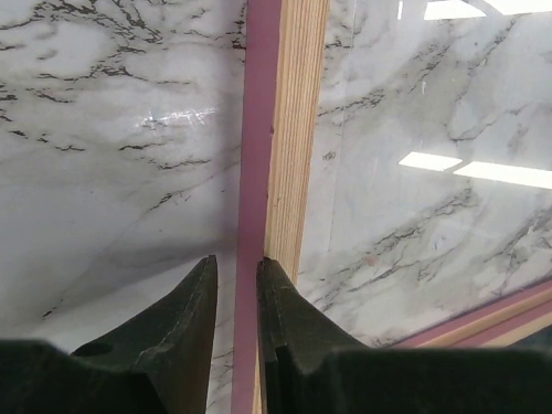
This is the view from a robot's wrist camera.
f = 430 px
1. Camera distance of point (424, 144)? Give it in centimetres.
19.8 centimetres
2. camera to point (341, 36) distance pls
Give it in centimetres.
15.1 centimetres
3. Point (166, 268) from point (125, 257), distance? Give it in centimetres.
1.6 centimetres
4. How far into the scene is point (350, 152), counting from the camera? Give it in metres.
0.176 metres
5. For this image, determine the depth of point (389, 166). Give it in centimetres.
19.2 centimetres
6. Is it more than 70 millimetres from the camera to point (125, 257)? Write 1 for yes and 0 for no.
1
